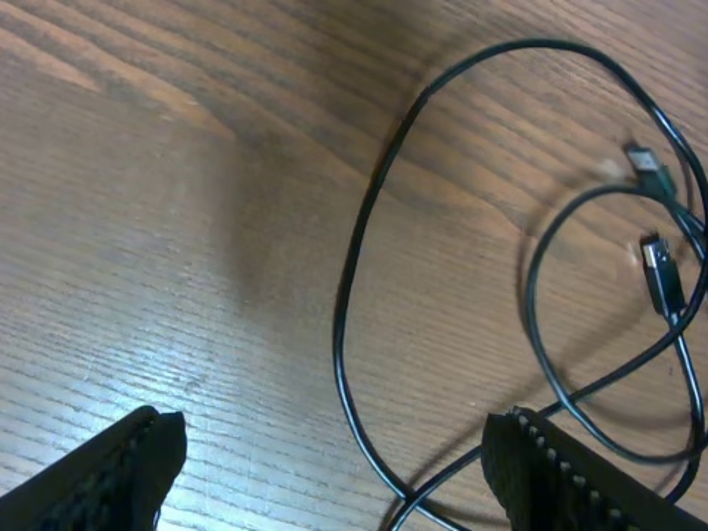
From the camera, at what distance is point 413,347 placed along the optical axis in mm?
232

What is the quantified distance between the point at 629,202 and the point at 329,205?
6.42 inches

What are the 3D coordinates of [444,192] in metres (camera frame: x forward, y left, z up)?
(0.236, -0.044, 0.036)

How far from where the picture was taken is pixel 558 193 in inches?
9.85

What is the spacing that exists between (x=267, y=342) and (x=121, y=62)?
0.450ft

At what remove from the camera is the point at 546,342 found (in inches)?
9.80

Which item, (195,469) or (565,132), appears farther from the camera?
(565,132)

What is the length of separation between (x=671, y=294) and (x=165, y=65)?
0.282 metres

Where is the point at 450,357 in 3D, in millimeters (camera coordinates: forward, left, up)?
(236, -47, -45)

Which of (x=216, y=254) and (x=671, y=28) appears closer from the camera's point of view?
(x=216, y=254)

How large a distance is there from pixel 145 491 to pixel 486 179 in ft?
0.668

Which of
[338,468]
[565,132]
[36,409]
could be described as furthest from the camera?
[565,132]

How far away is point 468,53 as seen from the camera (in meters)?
0.239

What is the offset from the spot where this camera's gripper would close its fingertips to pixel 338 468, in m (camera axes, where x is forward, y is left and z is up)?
(0.128, 0.003, -0.061)

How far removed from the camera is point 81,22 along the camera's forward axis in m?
0.197

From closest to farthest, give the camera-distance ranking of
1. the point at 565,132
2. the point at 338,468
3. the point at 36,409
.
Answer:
the point at 36,409
the point at 338,468
the point at 565,132

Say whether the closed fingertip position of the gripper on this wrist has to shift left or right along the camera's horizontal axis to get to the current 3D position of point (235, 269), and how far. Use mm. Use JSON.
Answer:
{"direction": "left", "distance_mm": 49}

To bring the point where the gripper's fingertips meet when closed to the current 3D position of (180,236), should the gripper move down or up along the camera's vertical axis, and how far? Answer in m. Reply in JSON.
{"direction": "up", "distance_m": 0.046}

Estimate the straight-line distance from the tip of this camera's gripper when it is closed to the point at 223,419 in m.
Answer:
0.133

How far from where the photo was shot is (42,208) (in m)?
0.194

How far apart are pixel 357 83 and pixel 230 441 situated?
0.573 feet

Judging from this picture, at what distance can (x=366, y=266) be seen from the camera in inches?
8.92

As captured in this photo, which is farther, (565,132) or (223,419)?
(565,132)

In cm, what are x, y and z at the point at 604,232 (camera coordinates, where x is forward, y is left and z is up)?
(25.7, -13.2, 1.7)

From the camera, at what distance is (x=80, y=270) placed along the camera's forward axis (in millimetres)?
197

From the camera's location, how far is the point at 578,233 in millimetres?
253

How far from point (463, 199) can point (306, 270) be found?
0.281 ft
